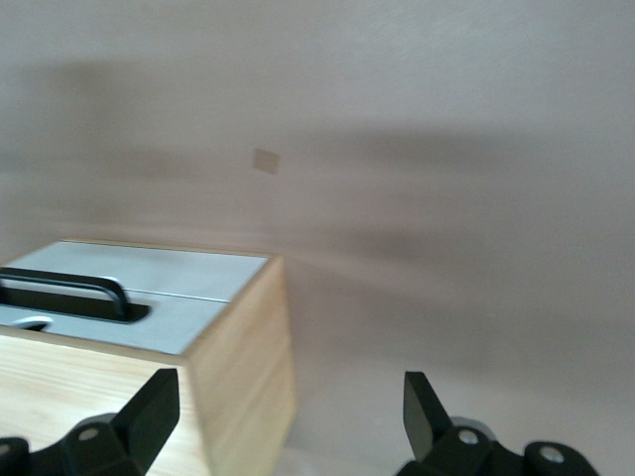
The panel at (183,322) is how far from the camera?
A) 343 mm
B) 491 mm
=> A)
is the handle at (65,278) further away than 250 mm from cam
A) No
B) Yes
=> B)
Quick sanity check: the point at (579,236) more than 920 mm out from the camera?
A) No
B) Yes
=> A)
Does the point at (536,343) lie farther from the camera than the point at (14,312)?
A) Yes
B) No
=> A)
